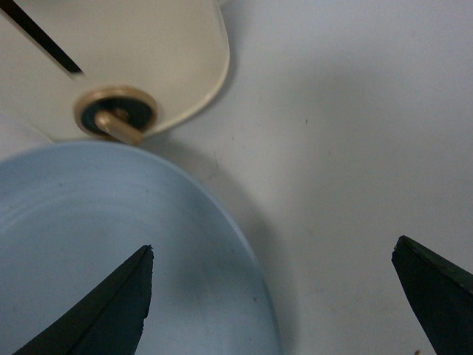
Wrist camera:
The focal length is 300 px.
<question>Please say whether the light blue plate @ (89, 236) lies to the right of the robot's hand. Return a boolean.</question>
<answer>False</answer>
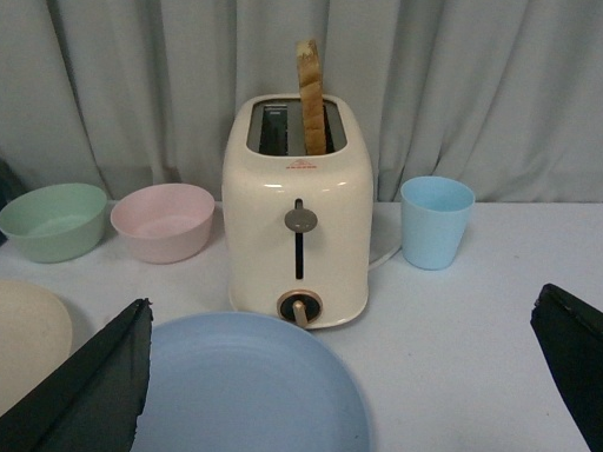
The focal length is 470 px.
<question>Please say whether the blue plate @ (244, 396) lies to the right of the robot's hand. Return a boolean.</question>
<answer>False</answer>
